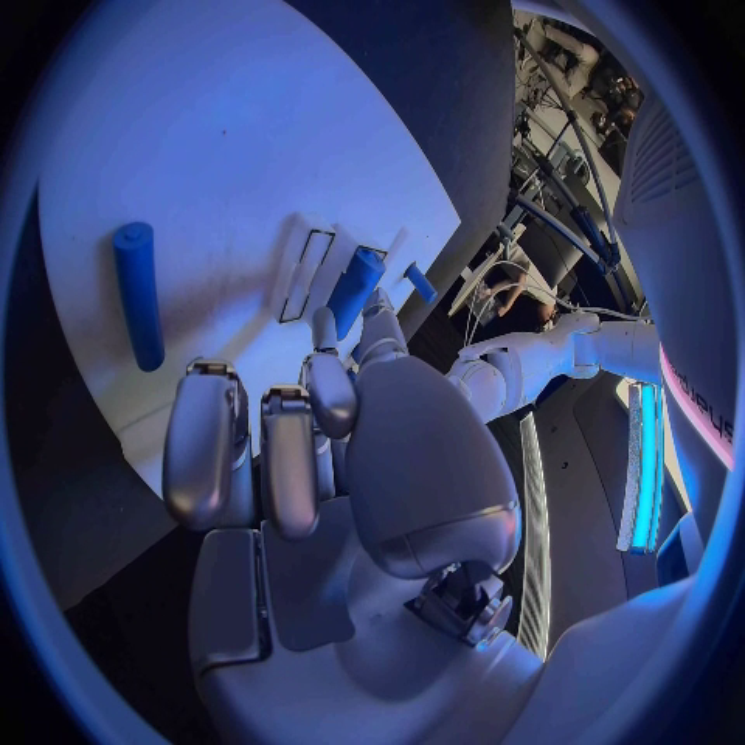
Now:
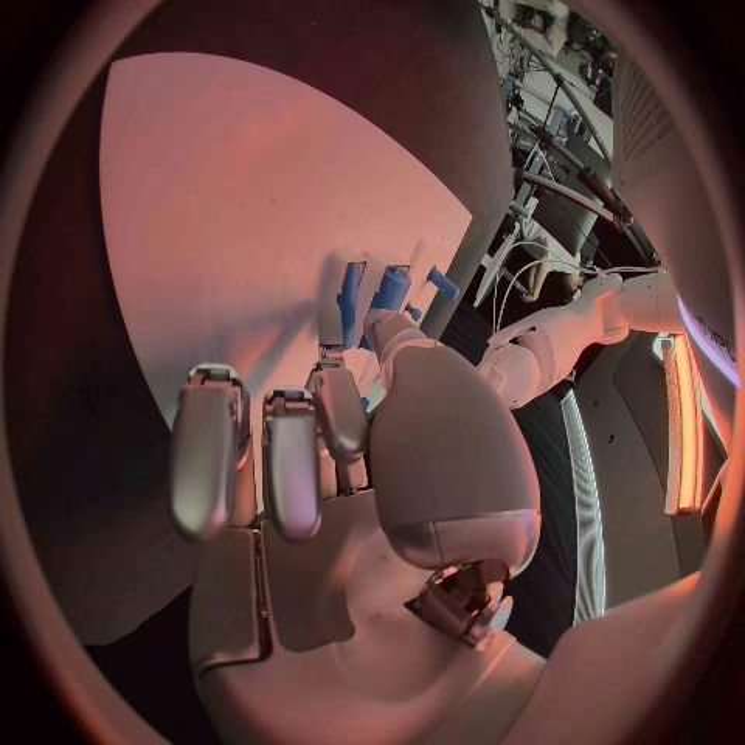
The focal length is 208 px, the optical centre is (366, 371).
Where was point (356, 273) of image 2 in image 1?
[320, 245]
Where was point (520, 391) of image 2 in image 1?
[486, 408]
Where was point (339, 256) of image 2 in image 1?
[302, 220]
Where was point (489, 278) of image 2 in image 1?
[467, 291]
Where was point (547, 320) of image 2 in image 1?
[519, 344]
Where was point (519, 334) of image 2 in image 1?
[490, 352]
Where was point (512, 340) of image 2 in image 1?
[483, 357]
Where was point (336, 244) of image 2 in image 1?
[302, 205]
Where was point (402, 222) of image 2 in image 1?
[385, 203]
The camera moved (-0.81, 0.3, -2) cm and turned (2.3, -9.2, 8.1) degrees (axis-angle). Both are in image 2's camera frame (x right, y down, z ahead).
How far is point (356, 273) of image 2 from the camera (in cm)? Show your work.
Same point in image 1: (320, 245)
Lens distortion: too large to triangulate
Depth: about 12.7 cm
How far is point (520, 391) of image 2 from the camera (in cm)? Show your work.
Same point in image 1: (486, 408)
Lens distortion: too large to triangulate
Depth: about 28.3 cm
